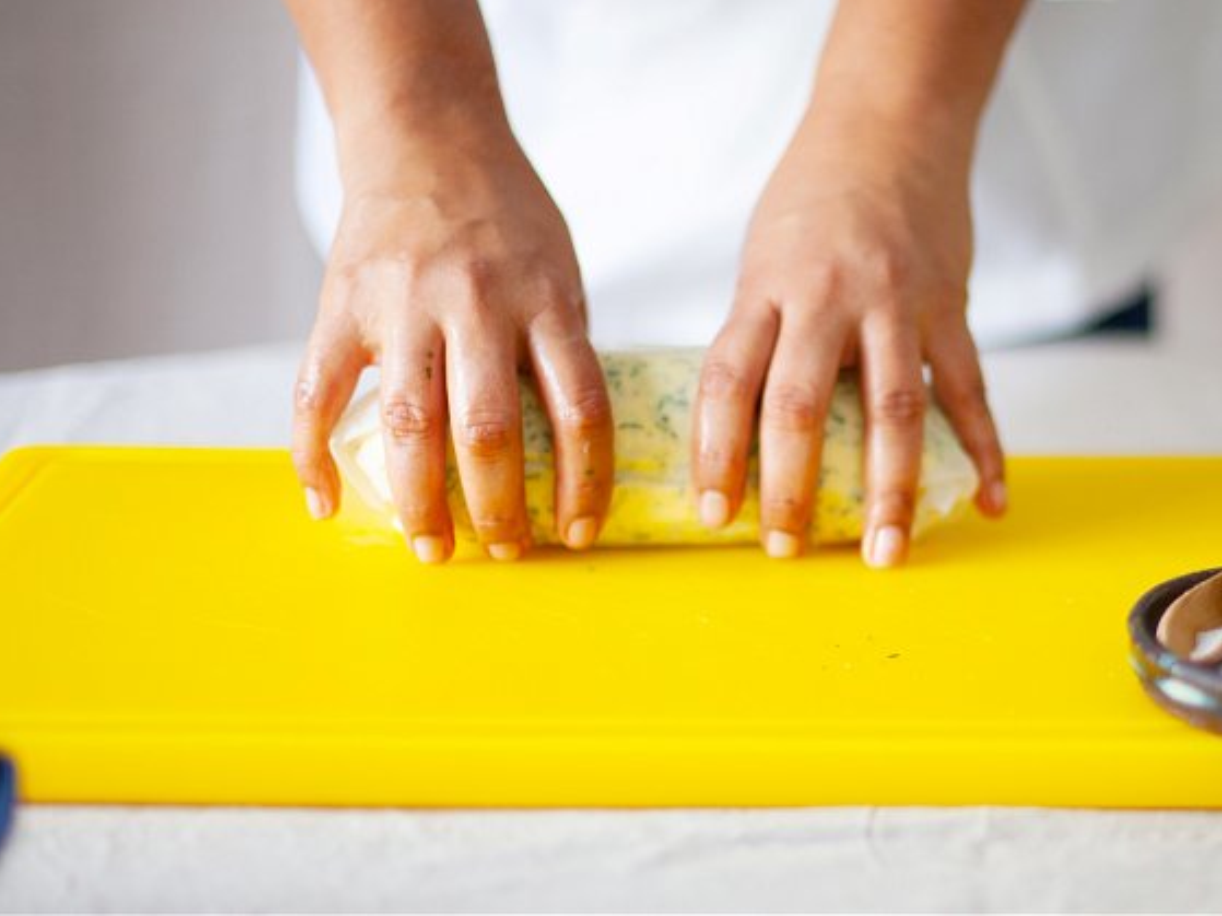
- Distance of the cylinder of herbed butter near (663, 464) from the lens?
(A) 48.5 centimeters
(B) 85.2 centimeters
- B
- Find the depth of the point at (853, 329).
(A) 85.1 centimeters
(B) 48.8 centimeters
(C) 148.6 centimeters
- A
- Depth-wise, the point at (1207, 532) or the point at (788, 742): which comes first?
(A) the point at (788, 742)
(B) the point at (1207, 532)
- A
- Find the distance between the point at (337, 606) and the camera.
(A) 40.3 centimeters
(B) 158.7 centimeters
(C) 80.0 centimeters
(D) 315.1 centimeters
- C
- What distance is there between the point at (788, 742) and the cylinder of herbed butter near (663, 464)?
(A) 16.1 centimeters
(B) 9.6 centimeters
- A
